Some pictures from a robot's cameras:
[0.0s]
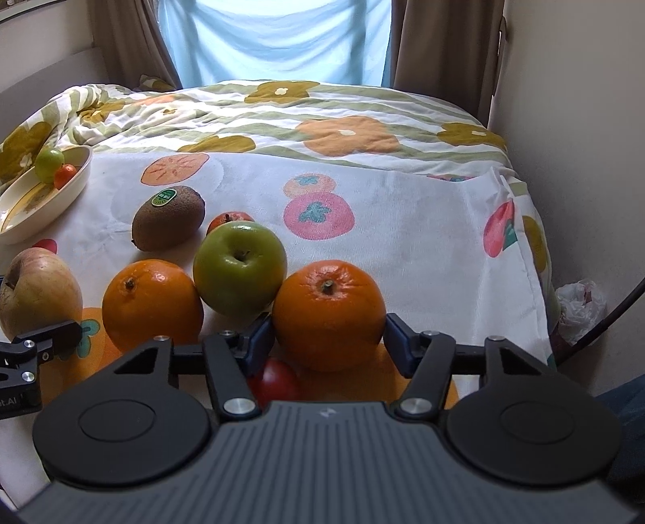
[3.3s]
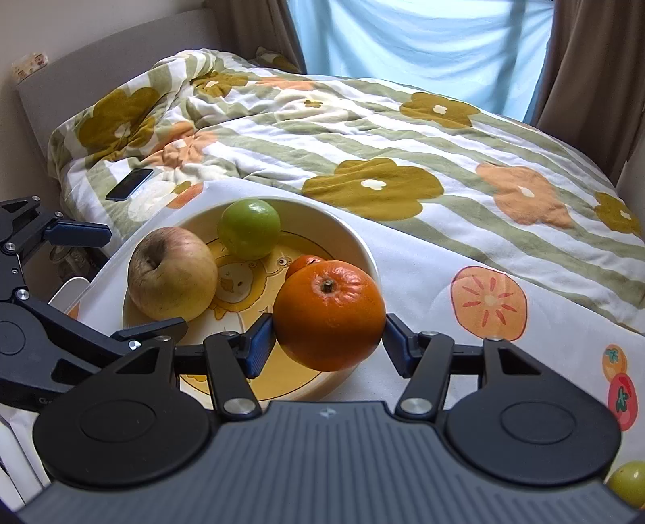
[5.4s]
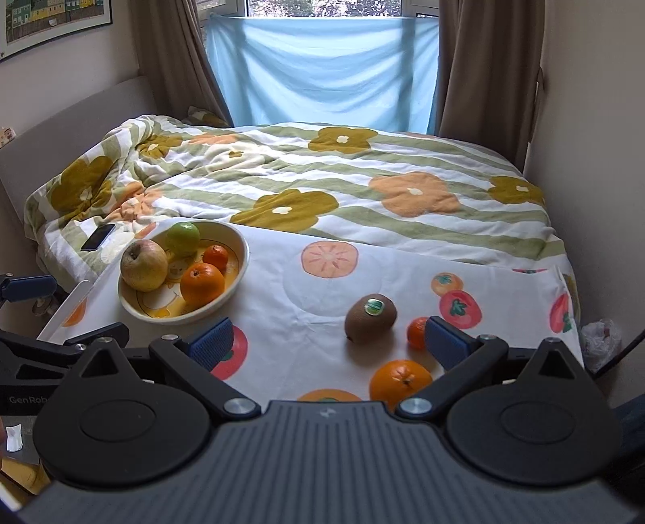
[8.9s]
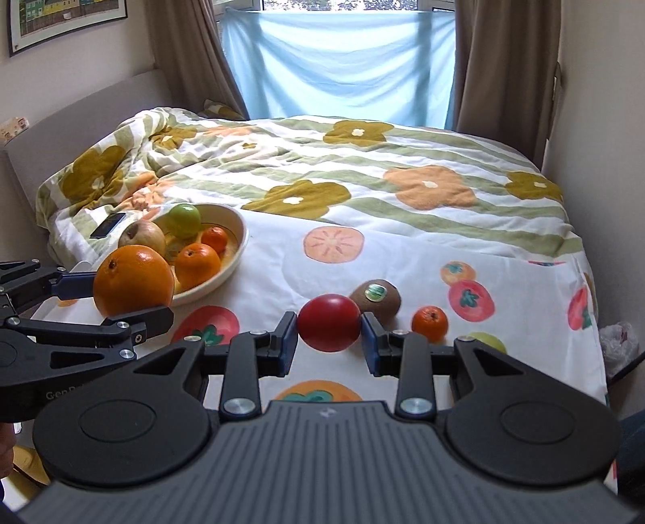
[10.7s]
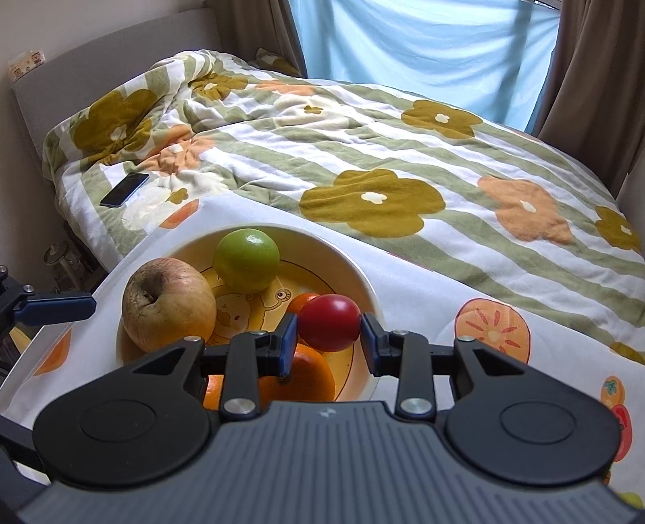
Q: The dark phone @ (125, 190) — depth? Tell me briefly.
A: 25.0 in from the camera.
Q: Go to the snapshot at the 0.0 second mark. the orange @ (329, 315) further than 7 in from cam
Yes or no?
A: no
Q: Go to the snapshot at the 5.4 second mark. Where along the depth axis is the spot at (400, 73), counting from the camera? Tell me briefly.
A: Somewhere near 52.0 in.
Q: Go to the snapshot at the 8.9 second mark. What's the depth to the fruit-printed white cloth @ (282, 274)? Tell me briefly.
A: 14.2 in.
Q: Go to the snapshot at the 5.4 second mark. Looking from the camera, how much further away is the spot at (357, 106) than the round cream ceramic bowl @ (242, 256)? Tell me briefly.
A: Looks like 42.7 in.
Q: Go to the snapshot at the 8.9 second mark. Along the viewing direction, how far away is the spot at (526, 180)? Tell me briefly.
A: 33.5 in or so.
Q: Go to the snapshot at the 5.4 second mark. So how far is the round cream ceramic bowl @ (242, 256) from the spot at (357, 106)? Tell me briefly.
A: Looks like 53.6 in.
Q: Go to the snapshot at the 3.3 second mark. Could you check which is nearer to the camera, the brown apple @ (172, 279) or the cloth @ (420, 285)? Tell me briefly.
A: The closer one is the brown apple.
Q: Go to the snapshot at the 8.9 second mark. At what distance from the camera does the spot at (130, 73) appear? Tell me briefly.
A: I'd say 47.5 in.
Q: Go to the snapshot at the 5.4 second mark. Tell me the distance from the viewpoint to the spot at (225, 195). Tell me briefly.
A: The spot at (225, 195) sits about 36.5 in away.
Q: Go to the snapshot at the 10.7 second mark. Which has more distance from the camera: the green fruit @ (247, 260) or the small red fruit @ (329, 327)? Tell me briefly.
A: The green fruit.
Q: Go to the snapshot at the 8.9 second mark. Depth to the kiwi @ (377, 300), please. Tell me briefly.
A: Roughly 11.0 in from the viewpoint.
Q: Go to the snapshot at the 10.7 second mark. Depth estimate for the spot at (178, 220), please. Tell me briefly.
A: It's about 12.0 in away.
